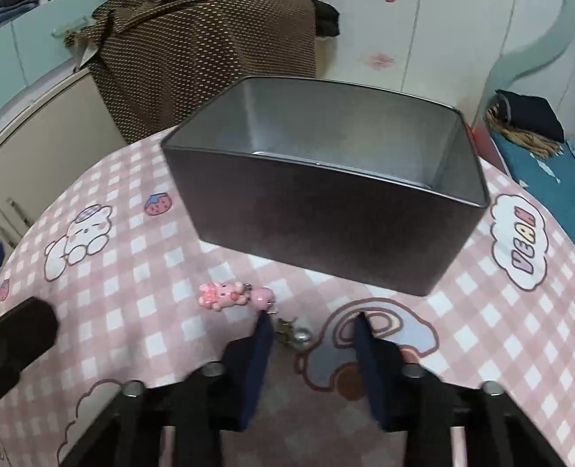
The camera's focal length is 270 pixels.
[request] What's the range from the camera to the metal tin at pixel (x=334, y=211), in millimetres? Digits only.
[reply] 105
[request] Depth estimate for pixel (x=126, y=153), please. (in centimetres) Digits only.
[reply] 24.3
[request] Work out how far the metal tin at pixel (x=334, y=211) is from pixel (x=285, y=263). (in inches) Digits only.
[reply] 2.1
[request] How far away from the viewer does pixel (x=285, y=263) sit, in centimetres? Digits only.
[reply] 14.9
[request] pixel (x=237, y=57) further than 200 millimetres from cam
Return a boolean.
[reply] true
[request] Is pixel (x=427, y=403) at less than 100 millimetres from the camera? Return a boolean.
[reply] true
